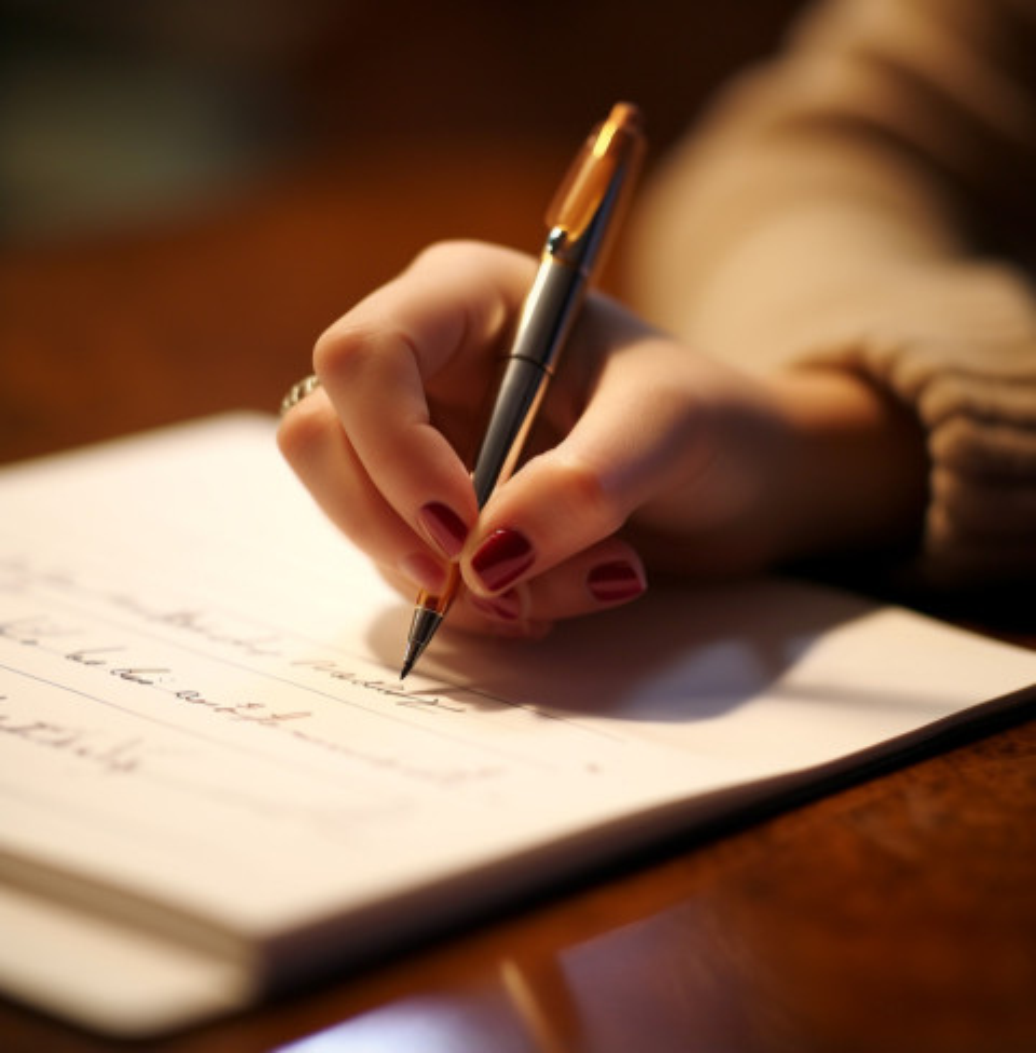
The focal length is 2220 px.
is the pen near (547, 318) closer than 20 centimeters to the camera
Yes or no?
no
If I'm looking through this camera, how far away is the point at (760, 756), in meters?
0.406 meters
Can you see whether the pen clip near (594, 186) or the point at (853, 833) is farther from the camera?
the pen clip near (594, 186)
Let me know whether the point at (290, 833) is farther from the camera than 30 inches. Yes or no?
no
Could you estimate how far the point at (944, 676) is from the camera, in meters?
0.441 meters
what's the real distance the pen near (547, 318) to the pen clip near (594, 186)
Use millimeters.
37 millimeters
